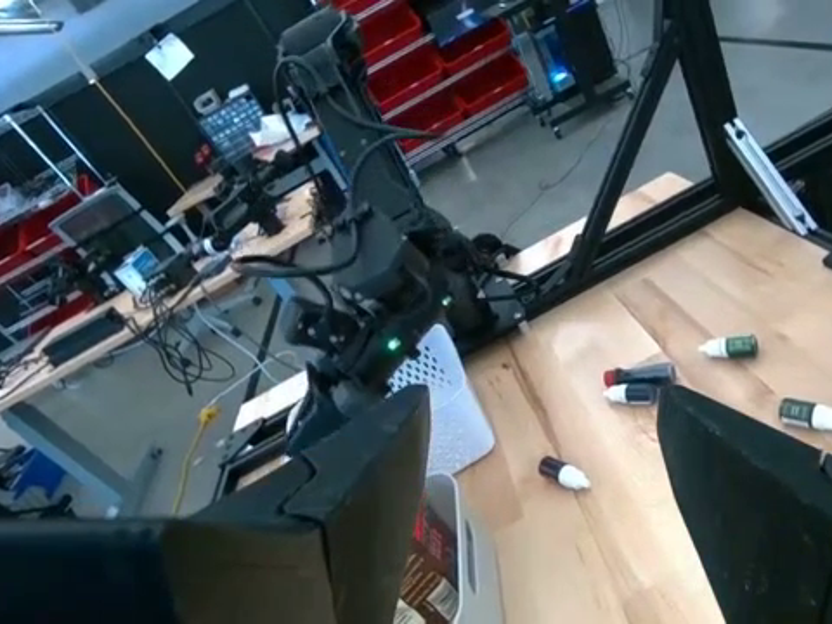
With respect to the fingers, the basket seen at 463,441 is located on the left.
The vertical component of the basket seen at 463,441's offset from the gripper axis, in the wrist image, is 0.23m down.
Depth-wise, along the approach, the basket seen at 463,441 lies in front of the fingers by 0.35m.
